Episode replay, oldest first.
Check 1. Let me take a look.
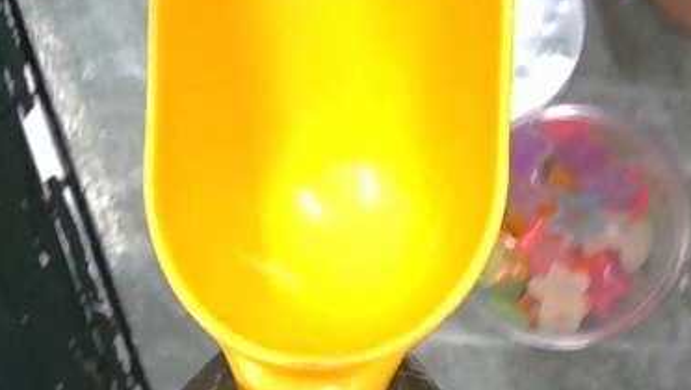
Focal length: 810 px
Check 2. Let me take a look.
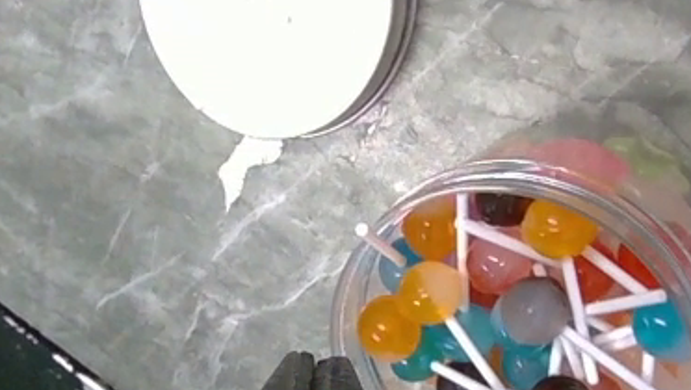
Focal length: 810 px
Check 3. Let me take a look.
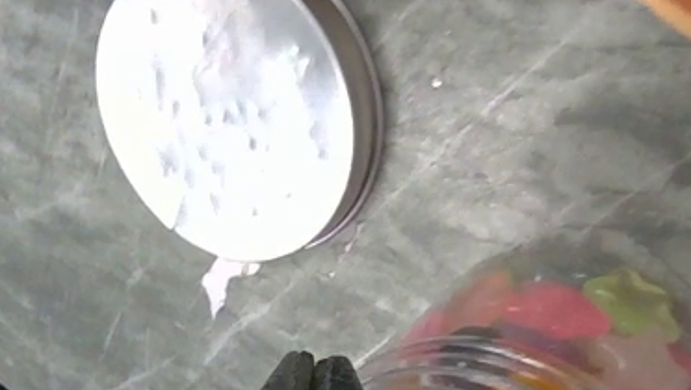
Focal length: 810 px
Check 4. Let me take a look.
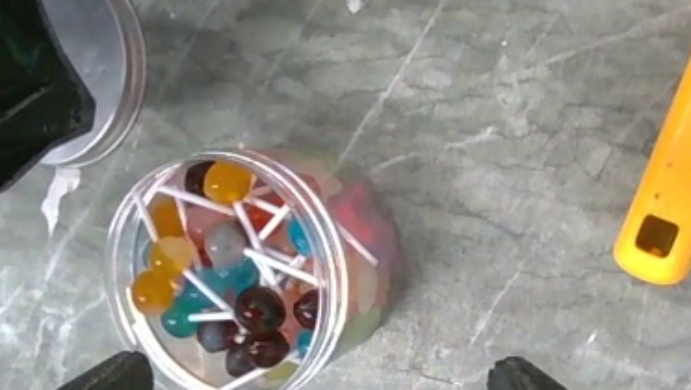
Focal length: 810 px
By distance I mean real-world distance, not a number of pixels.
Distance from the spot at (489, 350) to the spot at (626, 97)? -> 9.7 centimeters
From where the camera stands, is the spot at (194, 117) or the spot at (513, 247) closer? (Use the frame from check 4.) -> the spot at (513, 247)
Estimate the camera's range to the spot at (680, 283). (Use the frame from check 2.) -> 15.4 centimeters
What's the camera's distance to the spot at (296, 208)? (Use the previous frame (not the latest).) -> 21.0 centimeters
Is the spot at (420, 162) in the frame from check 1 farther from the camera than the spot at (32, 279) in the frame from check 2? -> no
